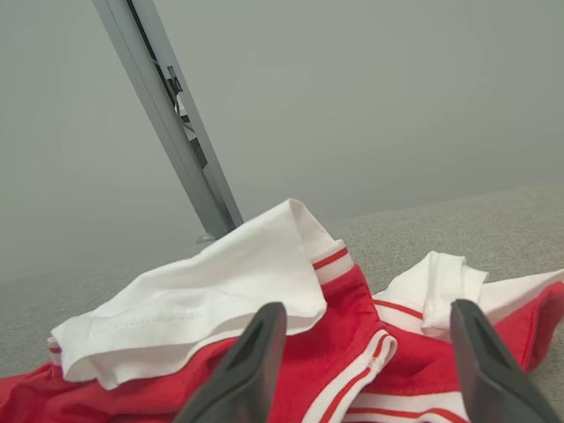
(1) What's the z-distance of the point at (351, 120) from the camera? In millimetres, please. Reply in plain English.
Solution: The point at (351, 120) appears at a camera distance of 604 mm.
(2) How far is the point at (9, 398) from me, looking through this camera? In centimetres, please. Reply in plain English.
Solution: The depth of the point at (9, 398) is 21.6 cm.
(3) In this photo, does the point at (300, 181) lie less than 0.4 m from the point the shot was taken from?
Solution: No.
